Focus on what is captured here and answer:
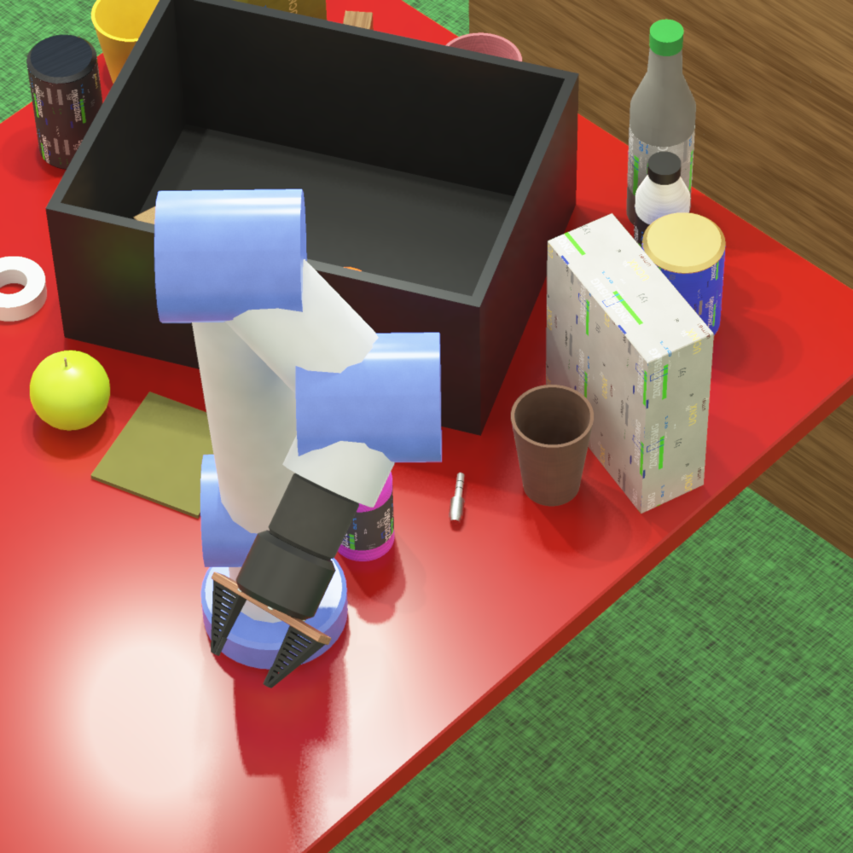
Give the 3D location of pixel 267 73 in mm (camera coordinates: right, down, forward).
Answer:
(-150, -332, 3238)

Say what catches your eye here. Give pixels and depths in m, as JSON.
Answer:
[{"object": "cup", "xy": [552, 442], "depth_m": 3.026}, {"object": "plug", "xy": [457, 502], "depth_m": 3.003}]

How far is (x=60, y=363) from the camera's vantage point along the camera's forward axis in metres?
3.046

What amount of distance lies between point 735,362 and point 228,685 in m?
0.571

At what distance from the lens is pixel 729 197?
3.735 m

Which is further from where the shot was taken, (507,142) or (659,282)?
(507,142)

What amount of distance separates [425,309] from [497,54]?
16.36 inches

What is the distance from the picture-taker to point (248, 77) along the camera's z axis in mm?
3250

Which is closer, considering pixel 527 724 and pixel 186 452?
pixel 186 452

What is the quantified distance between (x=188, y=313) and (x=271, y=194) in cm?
10.3

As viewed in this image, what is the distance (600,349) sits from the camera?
293.9 centimetres

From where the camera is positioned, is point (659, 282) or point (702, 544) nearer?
point (659, 282)

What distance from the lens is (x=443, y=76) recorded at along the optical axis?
10.388 ft

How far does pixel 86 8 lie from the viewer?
4.606 metres

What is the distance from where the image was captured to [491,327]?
118.38 inches

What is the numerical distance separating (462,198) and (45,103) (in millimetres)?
402

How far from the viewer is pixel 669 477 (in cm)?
299.0

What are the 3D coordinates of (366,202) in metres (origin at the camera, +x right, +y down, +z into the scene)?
(-0.057, -0.212, 3.255)
